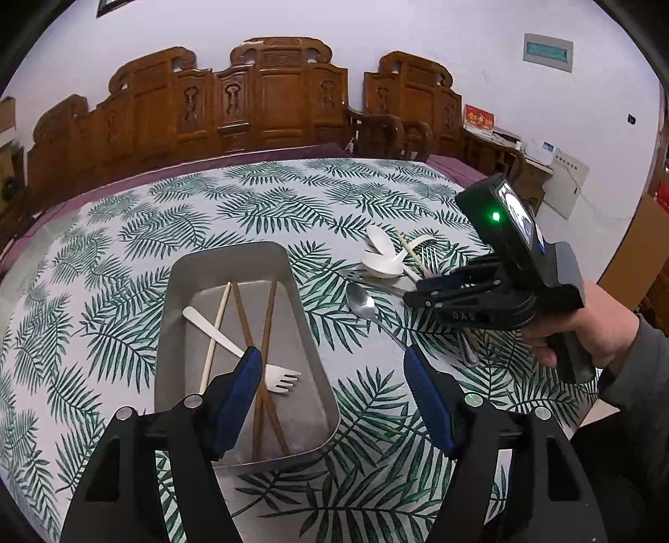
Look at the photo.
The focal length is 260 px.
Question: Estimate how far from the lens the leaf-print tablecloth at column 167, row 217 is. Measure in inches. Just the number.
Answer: 16

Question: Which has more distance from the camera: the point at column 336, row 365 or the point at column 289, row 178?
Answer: point at column 289, row 178

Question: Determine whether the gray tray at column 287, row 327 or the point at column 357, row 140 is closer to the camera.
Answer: gray tray at column 287, row 327

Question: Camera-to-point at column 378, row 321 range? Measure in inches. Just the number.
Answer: 11

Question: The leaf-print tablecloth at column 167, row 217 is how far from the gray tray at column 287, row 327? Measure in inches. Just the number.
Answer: 14

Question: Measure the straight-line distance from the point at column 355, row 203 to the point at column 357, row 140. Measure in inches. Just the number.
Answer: 31

